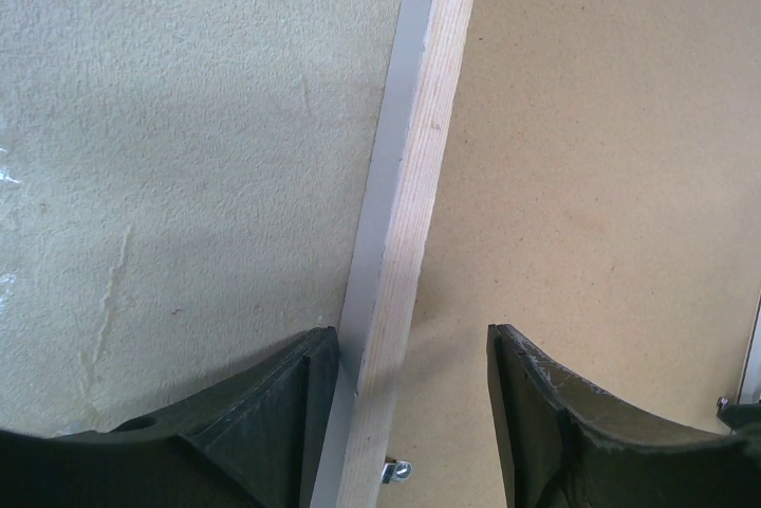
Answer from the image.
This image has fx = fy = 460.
From the hand's current position, the brown hardboard backing sheet near (624, 122) is to the right.
The axial distance from the jaws to the brown hardboard backing sheet near (624, 122) is 0.120 m.
